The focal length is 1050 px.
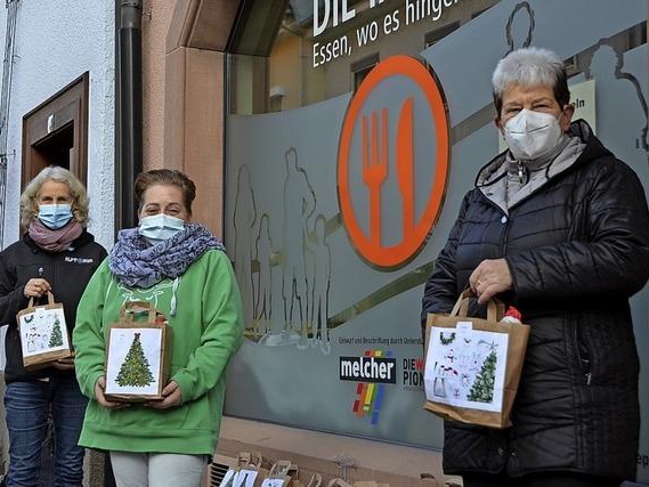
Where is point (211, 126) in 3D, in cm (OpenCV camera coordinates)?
(-67, -69, 620)

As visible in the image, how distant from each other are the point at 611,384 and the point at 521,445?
27 centimetres

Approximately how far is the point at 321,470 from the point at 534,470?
8.16 feet

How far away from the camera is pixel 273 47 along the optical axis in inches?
238

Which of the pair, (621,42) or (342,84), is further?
(342,84)

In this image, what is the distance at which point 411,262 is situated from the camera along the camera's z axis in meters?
4.75

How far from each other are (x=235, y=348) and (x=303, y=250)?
77.5 inches

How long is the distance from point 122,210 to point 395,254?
2.18m

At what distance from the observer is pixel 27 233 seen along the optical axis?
4893mm

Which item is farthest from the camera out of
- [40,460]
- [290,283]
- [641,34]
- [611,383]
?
[290,283]

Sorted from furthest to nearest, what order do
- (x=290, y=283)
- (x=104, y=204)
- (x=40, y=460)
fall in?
(x=104, y=204)
(x=290, y=283)
(x=40, y=460)

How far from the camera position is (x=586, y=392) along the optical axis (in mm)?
2485

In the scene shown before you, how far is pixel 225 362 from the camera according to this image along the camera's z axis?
359 centimetres

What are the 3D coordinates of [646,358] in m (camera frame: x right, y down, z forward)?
(1.03, 0.37, 3.39)

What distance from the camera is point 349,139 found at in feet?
17.3

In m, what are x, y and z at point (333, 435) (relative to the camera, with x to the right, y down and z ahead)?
(0.04, 0.94, 5.17)

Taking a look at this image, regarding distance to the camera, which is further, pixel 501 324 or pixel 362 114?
pixel 362 114

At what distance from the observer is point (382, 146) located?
499 centimetres

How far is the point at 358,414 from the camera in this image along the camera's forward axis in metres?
5.01

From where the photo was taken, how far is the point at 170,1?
6310 mm

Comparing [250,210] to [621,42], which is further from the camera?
[250,210]

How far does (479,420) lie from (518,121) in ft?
2.49

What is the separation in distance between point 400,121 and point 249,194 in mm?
1474
